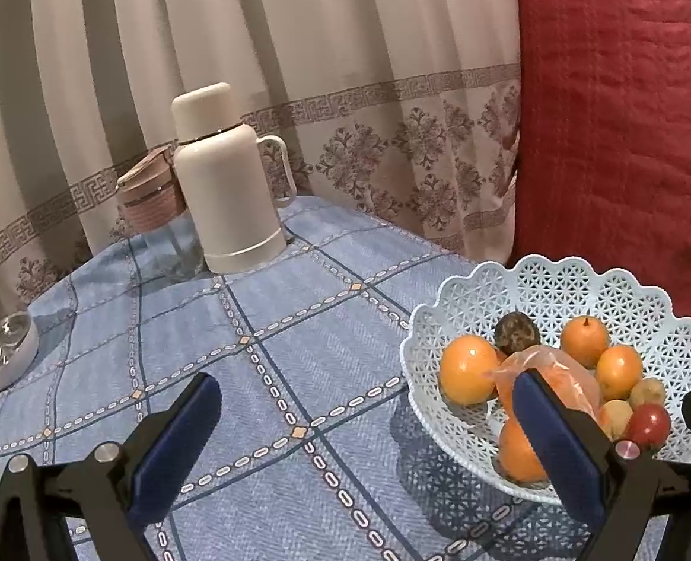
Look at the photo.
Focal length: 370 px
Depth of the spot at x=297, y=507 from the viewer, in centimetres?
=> 19.2 centimetres.
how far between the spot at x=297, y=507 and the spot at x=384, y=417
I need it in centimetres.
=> Approximately 8.7 centimetres.
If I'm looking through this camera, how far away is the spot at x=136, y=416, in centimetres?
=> Roughly 27.9 centimetres.
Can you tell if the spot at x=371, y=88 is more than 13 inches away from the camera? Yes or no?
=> yes
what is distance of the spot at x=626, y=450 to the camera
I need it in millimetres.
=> Estimated at 58 millimetres.
